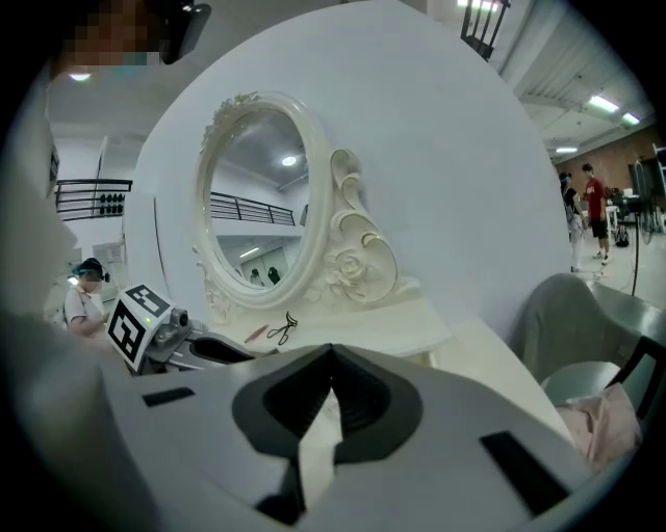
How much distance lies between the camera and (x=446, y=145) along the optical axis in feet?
0.788

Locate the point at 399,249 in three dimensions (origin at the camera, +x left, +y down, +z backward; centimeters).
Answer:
(-12.9, -3.4, -30.8)

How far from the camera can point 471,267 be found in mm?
266

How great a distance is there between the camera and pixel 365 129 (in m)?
0.281

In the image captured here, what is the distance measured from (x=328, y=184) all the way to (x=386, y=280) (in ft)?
0.704

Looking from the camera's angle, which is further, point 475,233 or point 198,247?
point 198,247

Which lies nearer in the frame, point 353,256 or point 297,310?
point 353,256

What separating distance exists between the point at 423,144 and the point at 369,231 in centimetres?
22.7

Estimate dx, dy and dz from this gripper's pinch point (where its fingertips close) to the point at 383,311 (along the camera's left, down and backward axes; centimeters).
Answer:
(-9.8, 3.2, -17.9)

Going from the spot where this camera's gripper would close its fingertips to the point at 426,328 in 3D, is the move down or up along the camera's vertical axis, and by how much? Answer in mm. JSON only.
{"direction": "down", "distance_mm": 32}

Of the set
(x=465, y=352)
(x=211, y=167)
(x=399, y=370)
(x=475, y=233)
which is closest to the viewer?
(x=399, y=370)

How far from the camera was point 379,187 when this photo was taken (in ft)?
0.985

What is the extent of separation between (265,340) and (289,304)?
0.101 meters

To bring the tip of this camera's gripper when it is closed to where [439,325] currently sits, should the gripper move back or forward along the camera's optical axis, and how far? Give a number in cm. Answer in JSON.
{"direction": "forward", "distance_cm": 7.6}

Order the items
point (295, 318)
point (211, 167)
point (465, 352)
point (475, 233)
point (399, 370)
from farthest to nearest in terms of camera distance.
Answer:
point (211, 167) > point (295, 318) > point (475, 233) > point (465, 352) > point (399, 370)

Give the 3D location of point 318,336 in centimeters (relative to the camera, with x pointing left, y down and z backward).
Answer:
(3.0, 12.5, -26.7)

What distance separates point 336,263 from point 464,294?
28.2 centimetres

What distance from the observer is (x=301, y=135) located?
281mm

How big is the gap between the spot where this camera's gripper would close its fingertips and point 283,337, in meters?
0.229

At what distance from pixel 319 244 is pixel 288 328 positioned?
0.196m

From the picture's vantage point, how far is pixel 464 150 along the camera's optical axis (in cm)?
22.9

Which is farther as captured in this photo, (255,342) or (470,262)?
(255,342)

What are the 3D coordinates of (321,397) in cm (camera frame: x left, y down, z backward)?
(1.0, 8.9, -8.8)

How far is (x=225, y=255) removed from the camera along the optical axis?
48.2 centimetres

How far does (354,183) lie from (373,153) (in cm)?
9.9

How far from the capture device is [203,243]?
0.454 metres

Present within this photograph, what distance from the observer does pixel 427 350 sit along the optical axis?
159mm
